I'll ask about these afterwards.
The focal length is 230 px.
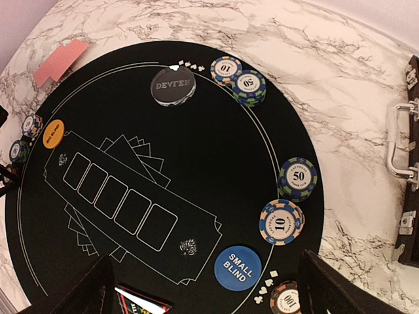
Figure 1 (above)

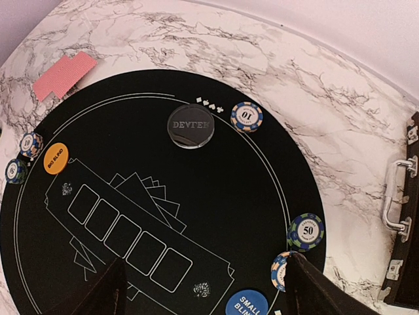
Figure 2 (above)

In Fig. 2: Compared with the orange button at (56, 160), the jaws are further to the right in the image.
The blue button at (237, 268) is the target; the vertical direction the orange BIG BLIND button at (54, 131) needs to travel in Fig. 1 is down.
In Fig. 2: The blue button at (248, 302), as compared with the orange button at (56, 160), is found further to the right in the image.
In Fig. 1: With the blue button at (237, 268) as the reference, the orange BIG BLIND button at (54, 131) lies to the left in the picture.
